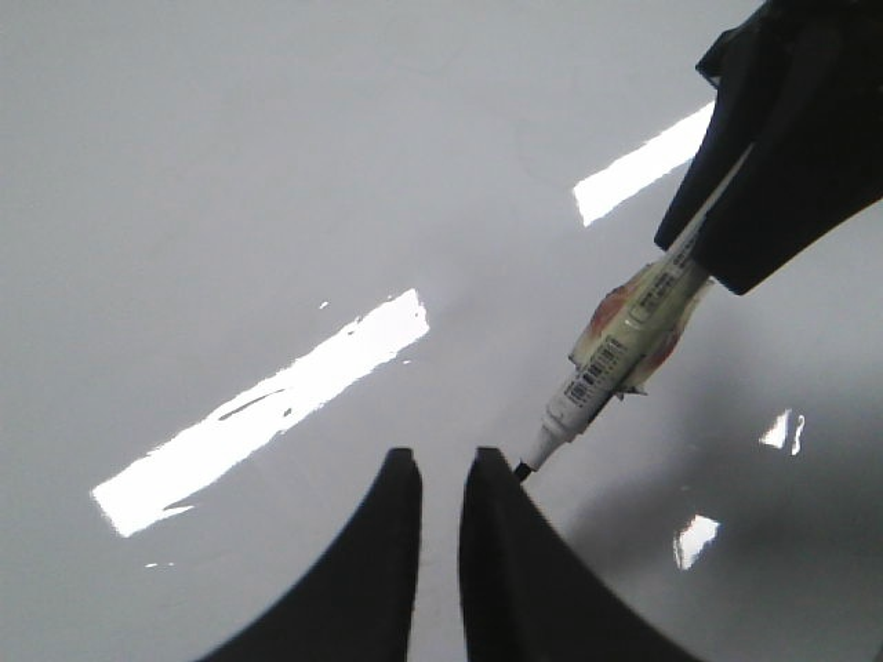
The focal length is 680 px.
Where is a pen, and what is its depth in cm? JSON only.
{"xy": [614, 359], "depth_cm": 20.8}
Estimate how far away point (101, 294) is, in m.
0.283
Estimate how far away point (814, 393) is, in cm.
32.8
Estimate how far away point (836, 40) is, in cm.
18.1
